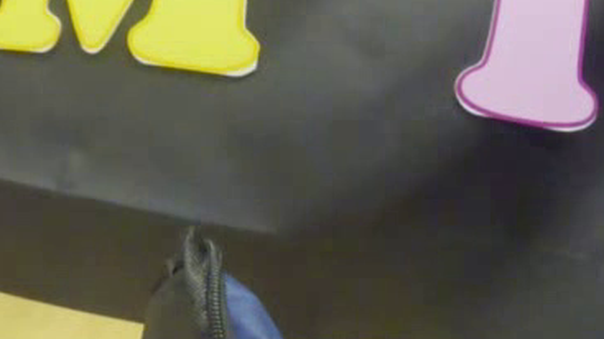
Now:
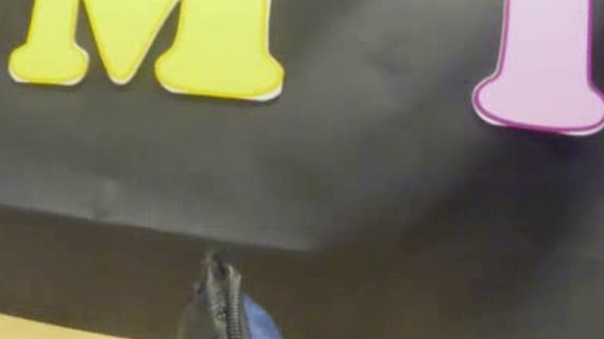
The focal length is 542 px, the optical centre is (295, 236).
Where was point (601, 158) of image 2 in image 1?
[586, 156]
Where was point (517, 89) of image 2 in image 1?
[503, 79]
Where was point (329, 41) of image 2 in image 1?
[310, 19]
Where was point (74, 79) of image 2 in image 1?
[46, 47]
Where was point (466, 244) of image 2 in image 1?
[438, 235]
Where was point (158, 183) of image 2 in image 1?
[124, 158]
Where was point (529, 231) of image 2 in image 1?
[504, 225]
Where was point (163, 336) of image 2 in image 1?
[125, 314]
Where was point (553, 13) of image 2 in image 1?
[547, 3]
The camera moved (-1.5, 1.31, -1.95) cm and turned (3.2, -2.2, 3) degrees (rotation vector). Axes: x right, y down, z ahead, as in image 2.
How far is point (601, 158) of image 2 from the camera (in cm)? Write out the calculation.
Match in image 1: (586, 156)
Lens distortion: too large to triangulate
Depth ≈ 54.8 cm
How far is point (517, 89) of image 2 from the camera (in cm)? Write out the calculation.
Match in image 1: (503, 79)
Lens distortion: too large to triangulate
Depth ≈ 52.0 cm
